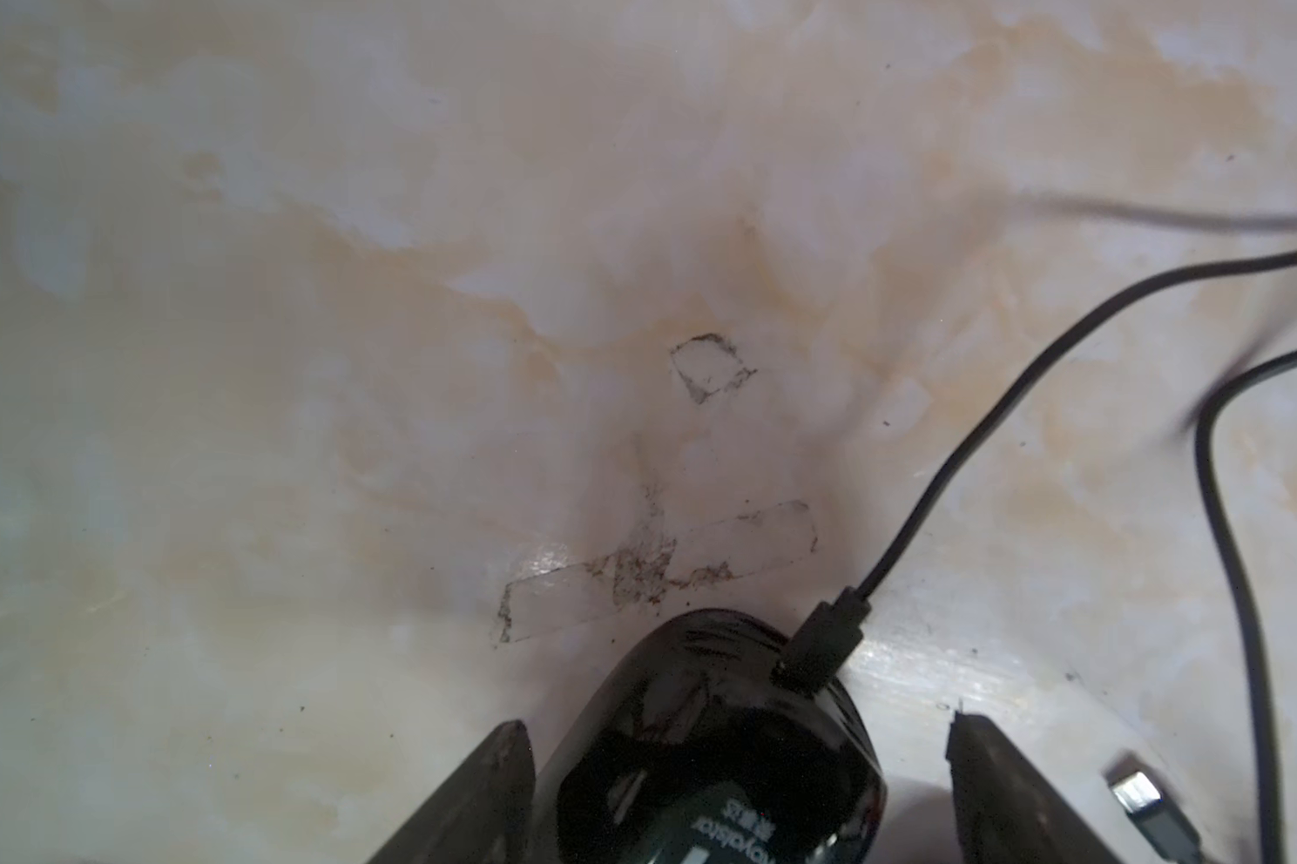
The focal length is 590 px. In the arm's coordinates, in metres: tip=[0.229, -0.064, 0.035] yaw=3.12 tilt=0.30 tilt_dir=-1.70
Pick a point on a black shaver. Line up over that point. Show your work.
Black shaver: at (705, 797)
Going straight down, the gripper lands at: (733, 764)
Error right in the picture ~ -0.004 m
Error up in the picture ~ -0.001 m
Picture right, in the arm's axes = (cos(yaw), sin(yaw)) = (cos(3.12), sin(3.12)) = (-1.000, 0.022)
Picture up, in the arm's axes = (-sin(yaw), cos(yaw)) = (-0.022, -1.000)
Move = error right * picture right + error up * picture up = -0.004 * (-1.000, 0.022) + (-0.001) * (-0.022, -1.000) = (0.004, 0.001) m
Target = tip + move = (0.229, -0.064) + (0.004, 0.001) = (0.233, -0.063) m
Length of the move = sqrt(0.004**2 + 0.001**2) = 0.004 m
Lined up to begin with (within 0.02 m)? 0.004 < 0.02, so yes
